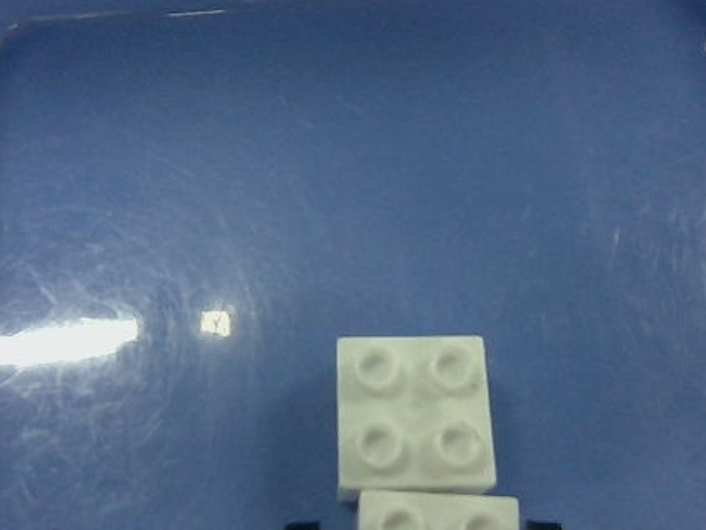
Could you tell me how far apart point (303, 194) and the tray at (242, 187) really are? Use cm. approximately 1.6 cm
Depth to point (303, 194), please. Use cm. approximately 20.7 cm
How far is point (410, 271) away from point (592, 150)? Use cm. approximately 6.4 cm
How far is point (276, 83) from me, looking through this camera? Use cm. approximately 22.2 cm
